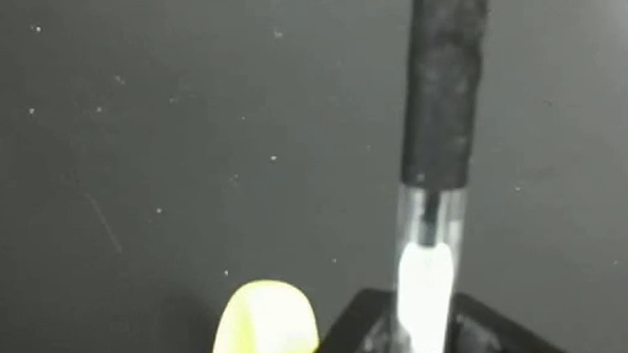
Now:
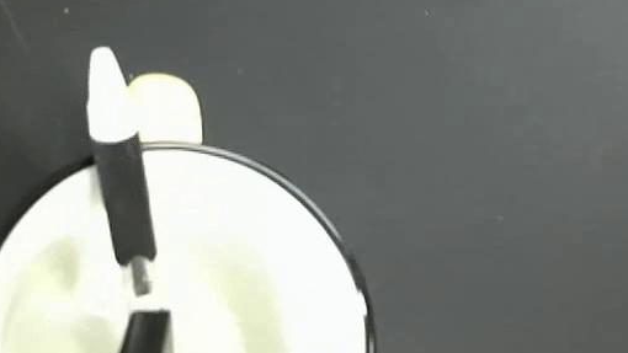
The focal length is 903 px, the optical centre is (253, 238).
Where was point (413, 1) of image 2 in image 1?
[503, 177]
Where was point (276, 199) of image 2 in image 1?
out of view
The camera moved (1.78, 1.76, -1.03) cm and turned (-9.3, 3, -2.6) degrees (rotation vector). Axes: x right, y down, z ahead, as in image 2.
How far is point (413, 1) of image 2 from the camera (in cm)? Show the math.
Match in image 1: (503, 177)
Lens distortion: small
With the camera's turn undone = (503, 177) rotated by (9.3, -3, 2.6) degrees = (464, 39)
Disparity in x = 464 - 413 = 51 px
Pixels from centre = 464 - 253 = 211 px
Depth = (focal length * move right - pixels from centre * move ahead) / disparity = (903 * 1.78 - 211 * (-1.03)) / 51 = (1607.34 - (-217.33)) / 51 = 1824.67 / 51 = 35.8 cm
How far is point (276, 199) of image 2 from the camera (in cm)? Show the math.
Match in image 1: out of view, so can't triangulate
Depth ≈ 22.1 cm
